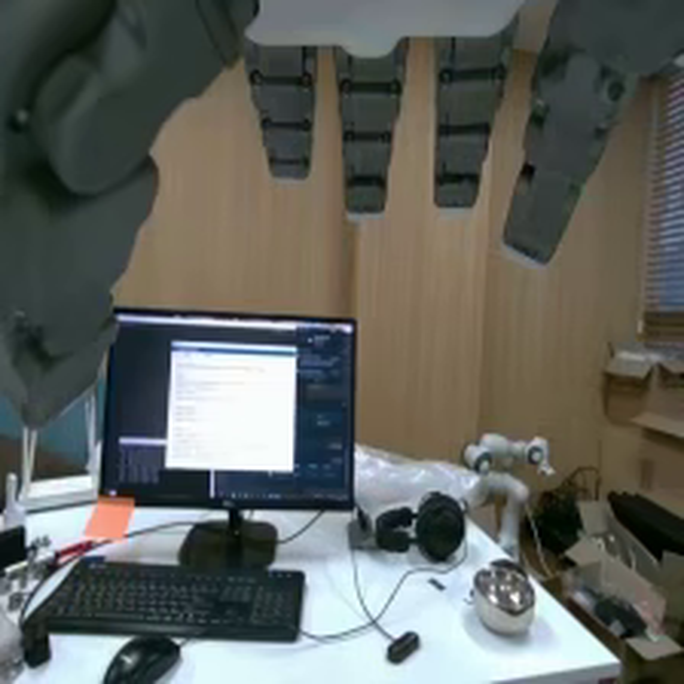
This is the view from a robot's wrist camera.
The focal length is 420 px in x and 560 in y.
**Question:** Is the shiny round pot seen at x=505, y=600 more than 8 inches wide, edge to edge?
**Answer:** Nope

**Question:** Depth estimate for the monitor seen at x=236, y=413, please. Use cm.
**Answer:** 91.7 centimetres.

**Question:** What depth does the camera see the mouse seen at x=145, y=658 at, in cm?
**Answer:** Approximately 59.2 centimetres.

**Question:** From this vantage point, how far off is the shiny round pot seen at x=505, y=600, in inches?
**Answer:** Its depth is about 29.0 inches.

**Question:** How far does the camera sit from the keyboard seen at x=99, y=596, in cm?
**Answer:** Roughly 72.7 centimetres.

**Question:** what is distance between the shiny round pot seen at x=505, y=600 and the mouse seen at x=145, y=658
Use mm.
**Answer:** approx 588 millimetres

